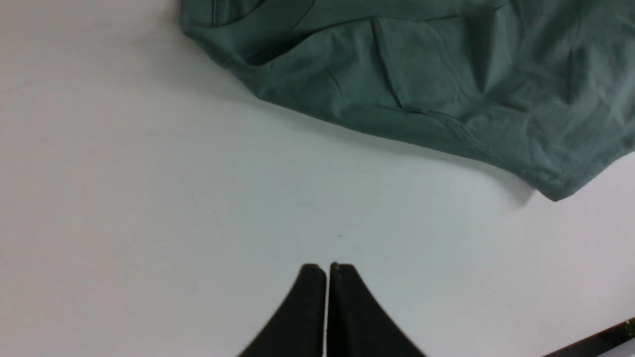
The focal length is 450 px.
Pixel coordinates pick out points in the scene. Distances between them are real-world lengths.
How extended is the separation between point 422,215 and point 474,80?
130 millimetres

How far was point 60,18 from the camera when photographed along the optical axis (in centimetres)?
24.5

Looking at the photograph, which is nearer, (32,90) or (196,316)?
(32,90)

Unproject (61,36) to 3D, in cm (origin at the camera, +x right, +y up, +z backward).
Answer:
(-14.0, 8.0, -24.5)

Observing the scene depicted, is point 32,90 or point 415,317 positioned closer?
point 32,90

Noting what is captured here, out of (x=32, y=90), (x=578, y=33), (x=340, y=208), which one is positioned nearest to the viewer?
(x=32, y=90)

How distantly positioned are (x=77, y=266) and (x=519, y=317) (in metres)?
0.361

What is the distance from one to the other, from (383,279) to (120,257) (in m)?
0.184

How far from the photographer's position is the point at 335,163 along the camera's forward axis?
322 millimetres

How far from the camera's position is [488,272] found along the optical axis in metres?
0.391

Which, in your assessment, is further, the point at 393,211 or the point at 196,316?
the point at 393,211

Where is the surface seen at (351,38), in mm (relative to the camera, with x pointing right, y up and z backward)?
(23, 105, -323)

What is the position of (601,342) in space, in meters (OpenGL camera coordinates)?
(0.294, -0.165, -0.469)

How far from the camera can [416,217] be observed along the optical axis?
0.355 m

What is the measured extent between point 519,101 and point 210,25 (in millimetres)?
291

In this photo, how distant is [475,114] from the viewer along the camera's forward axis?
0.381 meters

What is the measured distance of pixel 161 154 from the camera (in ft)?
0.876

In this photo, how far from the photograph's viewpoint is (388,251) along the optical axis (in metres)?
0.341

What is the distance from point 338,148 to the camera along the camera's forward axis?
0.323m

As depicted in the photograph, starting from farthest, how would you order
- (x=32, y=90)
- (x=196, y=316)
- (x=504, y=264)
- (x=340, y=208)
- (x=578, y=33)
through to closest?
(x=578, y=33)
(x=504, y=264)
(x=340, y=208)
(x=196, y=316)
(x=32, y=90)

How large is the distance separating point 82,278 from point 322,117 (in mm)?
177

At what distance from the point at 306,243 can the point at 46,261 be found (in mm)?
153

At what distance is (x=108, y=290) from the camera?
0.251 m
